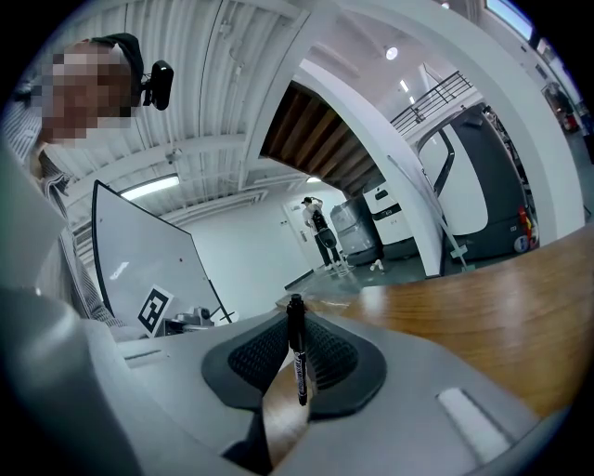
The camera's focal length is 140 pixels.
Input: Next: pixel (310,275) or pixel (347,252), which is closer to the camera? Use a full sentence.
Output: Comparing pixel (310,275) with pixel (347,252), the nearer to the camera is pixel (347,252).
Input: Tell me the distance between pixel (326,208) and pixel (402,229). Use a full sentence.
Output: The direct distance between pixel (326,208) and pixel (402,229) works out to 289 cm.
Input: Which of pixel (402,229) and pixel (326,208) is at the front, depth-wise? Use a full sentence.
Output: Comparing pixel (402,229) with pixel (326,208), the nearer to the camera is pixel (402,229).
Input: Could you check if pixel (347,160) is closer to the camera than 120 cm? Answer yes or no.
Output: No.
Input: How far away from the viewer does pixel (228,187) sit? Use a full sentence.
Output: The distance between the lens and pixel (228,187) is 273 cm.
